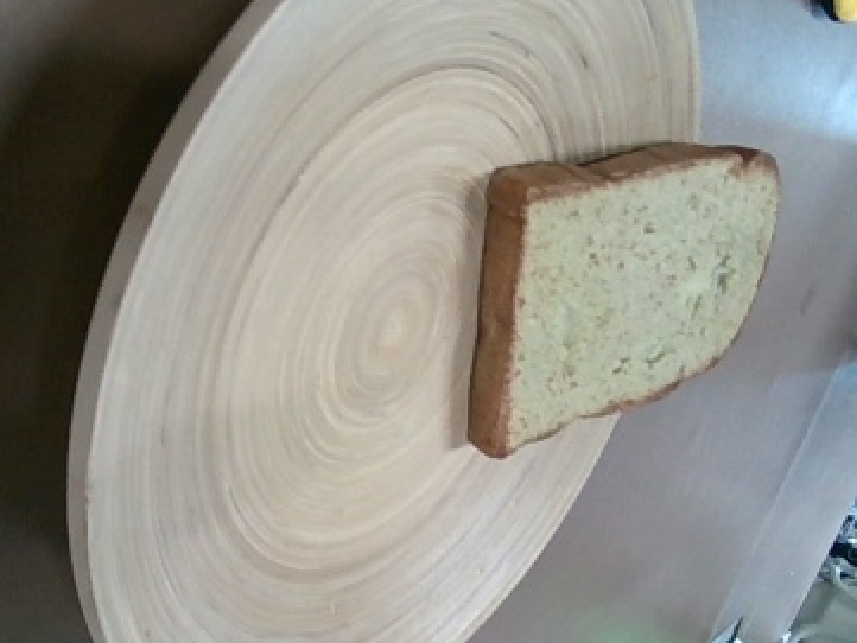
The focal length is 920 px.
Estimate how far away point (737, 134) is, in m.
0.52
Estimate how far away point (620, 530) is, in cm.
66.9
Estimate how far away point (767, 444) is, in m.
0.93
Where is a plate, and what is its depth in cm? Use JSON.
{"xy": [312, 416], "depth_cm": 31.0}
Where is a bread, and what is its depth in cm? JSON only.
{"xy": [625, 293], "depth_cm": 36.1}
